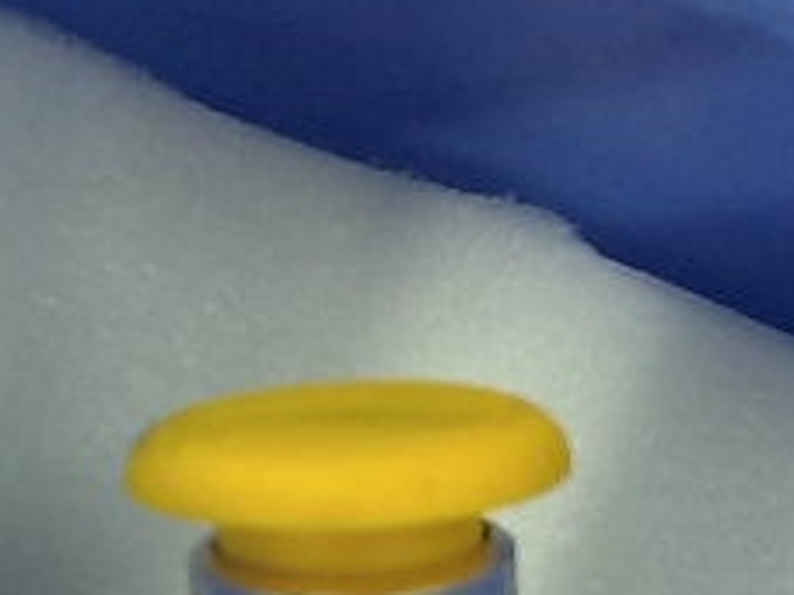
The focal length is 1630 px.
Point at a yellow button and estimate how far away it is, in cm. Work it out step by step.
Pixel: (327, 484)
Edge pixels: (131, 488), (547, 488)
Size in pixels = 547 − 131 = 416 px
Physical size ≈ 3.6 cm
Depth = focal length × physical size / size in pixels = 1630 × 3.6 / 416 = 14.1 cm
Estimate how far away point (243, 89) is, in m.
0.183
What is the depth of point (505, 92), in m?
0.169
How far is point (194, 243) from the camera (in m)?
0.187
